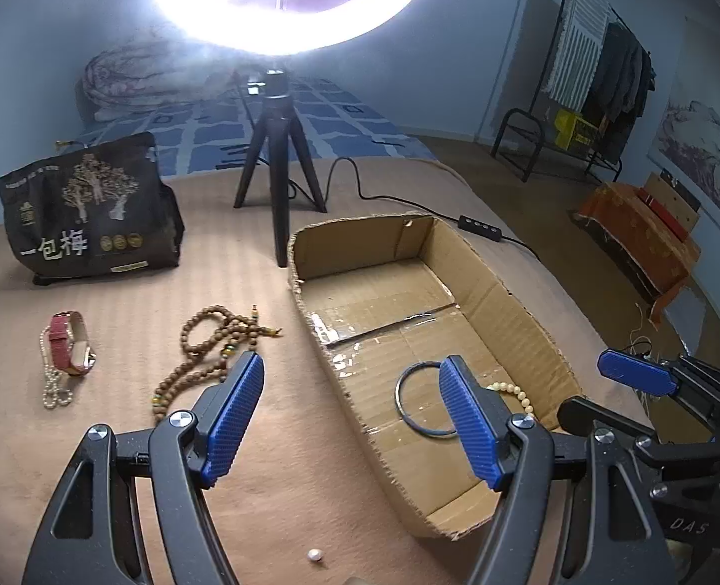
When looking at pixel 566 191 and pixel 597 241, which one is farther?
pixel 566 191

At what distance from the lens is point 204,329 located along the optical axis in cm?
25.1

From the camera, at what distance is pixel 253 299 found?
0.284 metres

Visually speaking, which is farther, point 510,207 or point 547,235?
point 510,207

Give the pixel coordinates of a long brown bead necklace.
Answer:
(208,357)

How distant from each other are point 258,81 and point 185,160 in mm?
338

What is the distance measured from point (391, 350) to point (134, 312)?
25.2cm

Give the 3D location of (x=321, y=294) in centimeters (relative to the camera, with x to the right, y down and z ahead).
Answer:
(-3.7, 0.2, 29.3)

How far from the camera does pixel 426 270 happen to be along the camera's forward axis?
343 millimetres

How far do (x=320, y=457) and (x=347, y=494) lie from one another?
0.034 metres

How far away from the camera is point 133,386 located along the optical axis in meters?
0.197

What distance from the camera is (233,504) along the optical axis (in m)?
0.161

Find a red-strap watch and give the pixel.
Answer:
(67, 345)

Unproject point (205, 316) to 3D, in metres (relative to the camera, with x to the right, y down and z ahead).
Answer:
(-0.143, 0.023, 0.260)

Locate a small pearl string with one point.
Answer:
(49, 388)

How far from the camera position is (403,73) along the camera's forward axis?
1.366m

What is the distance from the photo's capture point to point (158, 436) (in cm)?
6.3

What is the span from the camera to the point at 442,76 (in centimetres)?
143.9

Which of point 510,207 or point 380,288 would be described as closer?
point 380,288

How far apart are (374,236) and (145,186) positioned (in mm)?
235
